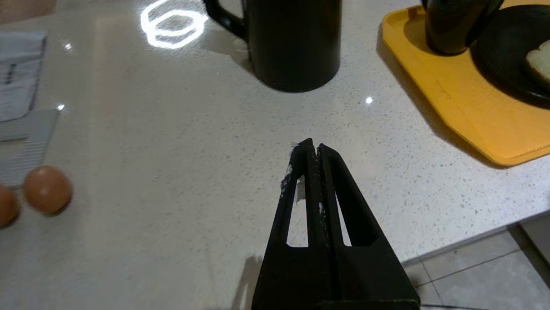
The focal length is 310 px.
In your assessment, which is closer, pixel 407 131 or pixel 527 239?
pixel 407 131

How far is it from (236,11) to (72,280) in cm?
46.7

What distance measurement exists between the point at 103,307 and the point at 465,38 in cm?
54.8

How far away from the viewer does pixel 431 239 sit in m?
0.32

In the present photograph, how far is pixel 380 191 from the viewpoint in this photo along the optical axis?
356 millimetres

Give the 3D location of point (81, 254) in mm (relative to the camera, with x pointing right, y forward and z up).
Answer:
(-211, 344, -108)

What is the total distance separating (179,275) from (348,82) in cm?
33.2

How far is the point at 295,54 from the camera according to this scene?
0.39 meters

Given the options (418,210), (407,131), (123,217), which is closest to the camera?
(418,210)

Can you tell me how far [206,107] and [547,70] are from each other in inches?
17.95

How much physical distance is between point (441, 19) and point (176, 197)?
413mm

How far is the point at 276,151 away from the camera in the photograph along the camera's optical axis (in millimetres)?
397

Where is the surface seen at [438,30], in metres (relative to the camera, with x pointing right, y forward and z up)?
(0.226, 0.427, 0.173)

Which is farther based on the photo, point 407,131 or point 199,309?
point 407,131

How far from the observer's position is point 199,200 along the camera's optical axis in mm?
368

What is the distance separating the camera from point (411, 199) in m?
0.35

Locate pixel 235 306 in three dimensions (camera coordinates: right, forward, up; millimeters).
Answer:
(-39, 304, -148)

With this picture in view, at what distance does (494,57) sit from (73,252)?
23.24 inches

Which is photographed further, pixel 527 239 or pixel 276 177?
pixel 527 239

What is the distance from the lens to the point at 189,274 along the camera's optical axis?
12.74 inches

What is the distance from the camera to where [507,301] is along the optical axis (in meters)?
1.00

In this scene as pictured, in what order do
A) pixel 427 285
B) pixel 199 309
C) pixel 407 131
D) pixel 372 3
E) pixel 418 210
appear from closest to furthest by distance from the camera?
pixel 199 309
pixel 418 210
pixel 407 131
pixel 372 3
pixel 427 285

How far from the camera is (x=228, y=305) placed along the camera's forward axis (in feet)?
1.00
